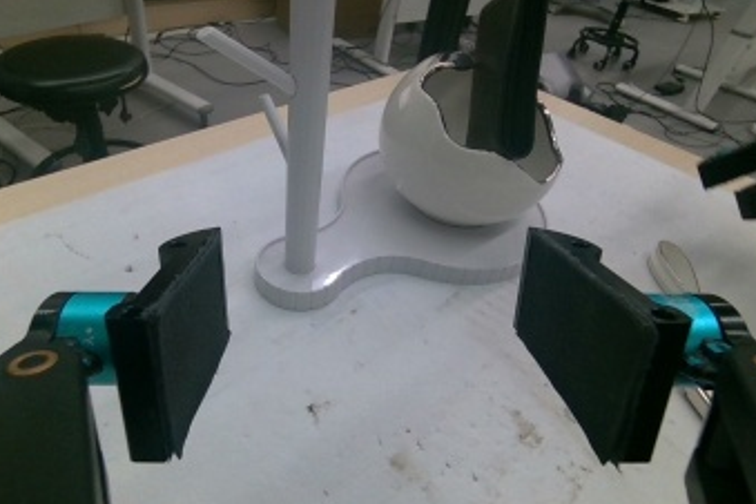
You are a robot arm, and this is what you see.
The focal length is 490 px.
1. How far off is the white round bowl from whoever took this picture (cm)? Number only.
31.2
